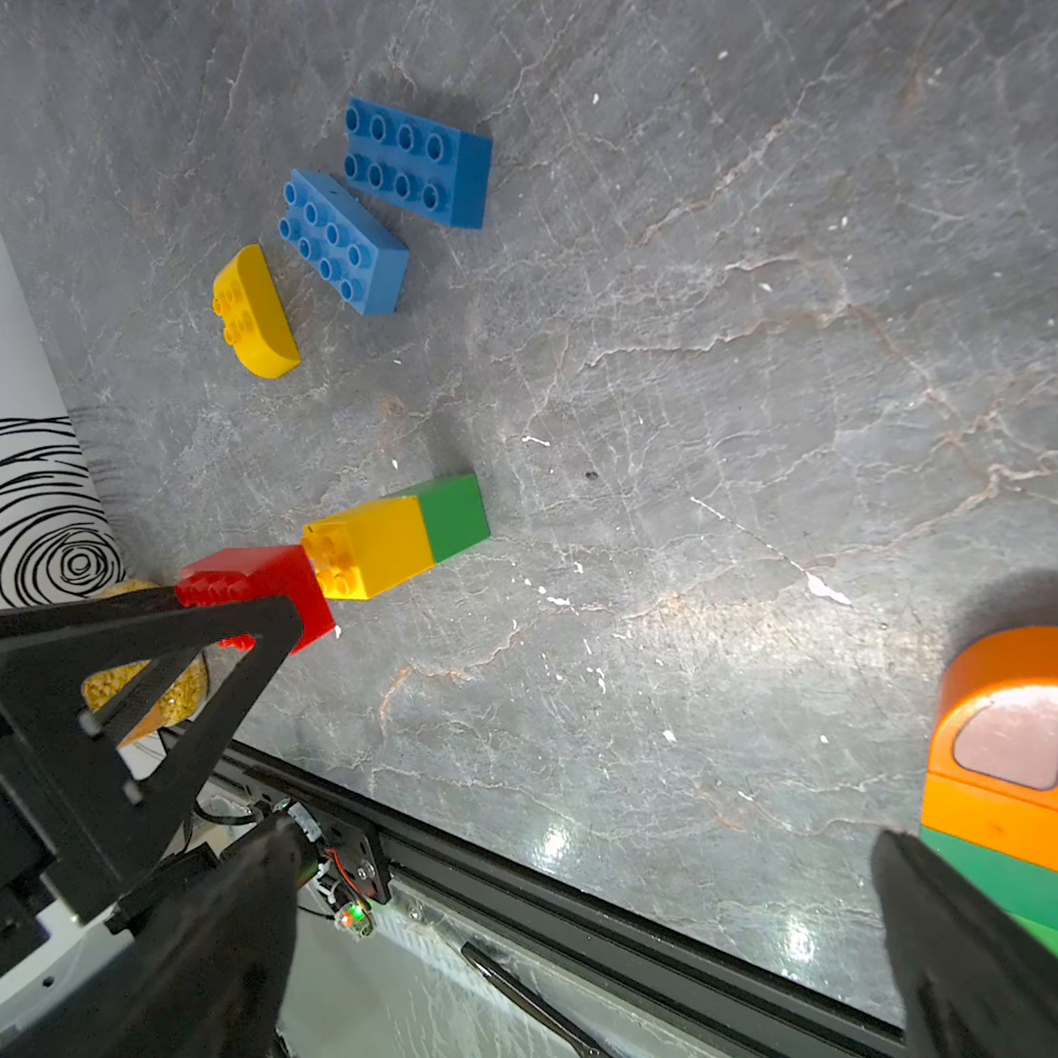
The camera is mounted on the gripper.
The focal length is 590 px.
To grasp the blue brick near (342, 240), what opening width is needed? (Unit: centimeters) approximately 3.5 centimeters
What's the physical length of the blue brick near (342, 240)? (Unit: centimeters) approximately 7.1 centimeters
Where along the depth axis is the blue brick near (342, 240), counting from the camera? (Unit: centimeters) approximately 27.0 centimeters
